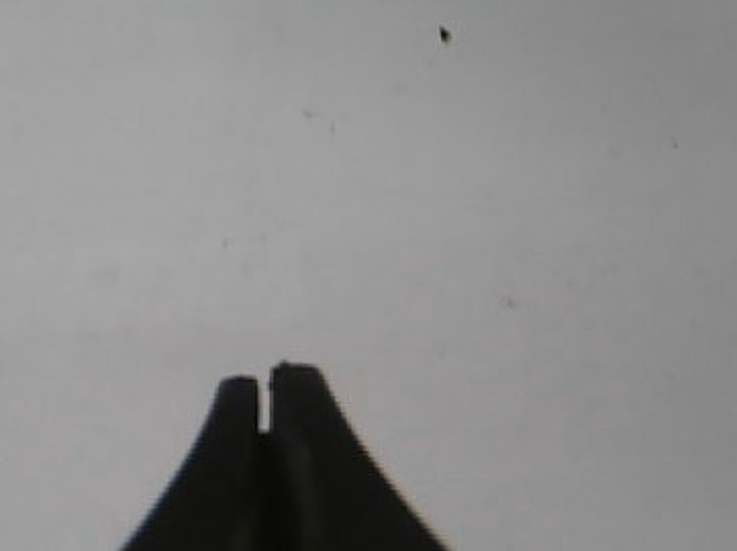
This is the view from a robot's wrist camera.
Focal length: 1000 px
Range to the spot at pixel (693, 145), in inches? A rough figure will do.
14 inches
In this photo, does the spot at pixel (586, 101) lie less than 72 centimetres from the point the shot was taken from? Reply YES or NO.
YES
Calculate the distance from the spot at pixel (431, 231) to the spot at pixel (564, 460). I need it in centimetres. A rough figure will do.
8 centimetres
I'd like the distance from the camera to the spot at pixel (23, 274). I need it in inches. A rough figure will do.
13 inches
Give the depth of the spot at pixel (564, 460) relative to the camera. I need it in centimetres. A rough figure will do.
32 centimetres
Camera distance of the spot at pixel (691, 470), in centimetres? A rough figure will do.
32 centimetres
